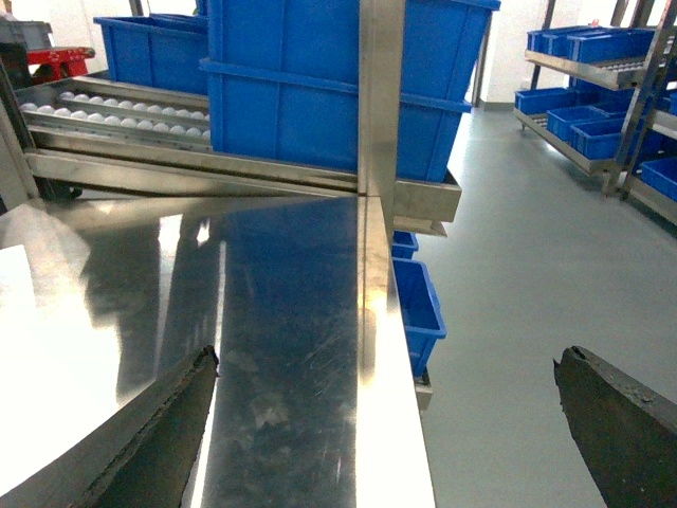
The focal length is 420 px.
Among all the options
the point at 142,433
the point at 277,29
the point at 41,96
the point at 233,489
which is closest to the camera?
the point at 142,433

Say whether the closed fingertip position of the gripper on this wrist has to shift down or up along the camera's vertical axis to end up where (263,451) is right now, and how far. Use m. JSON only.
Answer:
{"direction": "down", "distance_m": 0.114}

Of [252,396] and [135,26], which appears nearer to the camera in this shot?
[252,396]

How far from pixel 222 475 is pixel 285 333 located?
153 mm

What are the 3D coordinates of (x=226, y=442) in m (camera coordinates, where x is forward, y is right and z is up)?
(0.313, -0.088, -0.134)

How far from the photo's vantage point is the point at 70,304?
0.463 m

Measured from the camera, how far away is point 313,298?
47.5cm

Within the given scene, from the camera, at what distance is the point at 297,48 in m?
0.706

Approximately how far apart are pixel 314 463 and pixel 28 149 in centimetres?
75.2

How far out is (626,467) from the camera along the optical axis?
0.077m

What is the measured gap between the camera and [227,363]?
38.5 cm

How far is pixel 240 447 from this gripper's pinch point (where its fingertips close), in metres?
0.252

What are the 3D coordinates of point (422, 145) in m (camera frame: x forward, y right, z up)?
(0.777, 0.141, 0.217)

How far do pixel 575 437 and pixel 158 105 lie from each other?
1260 mm

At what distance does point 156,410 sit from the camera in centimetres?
7.8

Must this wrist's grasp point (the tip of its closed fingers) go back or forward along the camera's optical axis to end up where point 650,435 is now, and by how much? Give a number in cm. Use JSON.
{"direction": "back", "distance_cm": 3.0}

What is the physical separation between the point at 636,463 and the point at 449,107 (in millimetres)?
733

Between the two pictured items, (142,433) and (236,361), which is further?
(236,361)

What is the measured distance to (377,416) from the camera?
0.333 meters

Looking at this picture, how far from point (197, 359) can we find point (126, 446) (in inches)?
1.00

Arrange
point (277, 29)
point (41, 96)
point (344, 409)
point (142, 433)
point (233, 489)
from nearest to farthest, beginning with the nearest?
point (142, 433)
point (233, 489)
point (344, 409)
point (277, 29)
point (41, 96)

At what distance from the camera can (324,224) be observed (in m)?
0.645

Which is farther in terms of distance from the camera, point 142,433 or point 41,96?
point 41,96

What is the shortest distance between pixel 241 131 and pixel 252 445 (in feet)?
2.035

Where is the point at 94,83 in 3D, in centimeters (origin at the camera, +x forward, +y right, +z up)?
(111.8, -66.9, 48.1)

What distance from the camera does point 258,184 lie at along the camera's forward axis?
746mm

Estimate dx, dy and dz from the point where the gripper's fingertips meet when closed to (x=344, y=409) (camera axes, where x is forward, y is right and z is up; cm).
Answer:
(24.0, -1.0, -9.5)
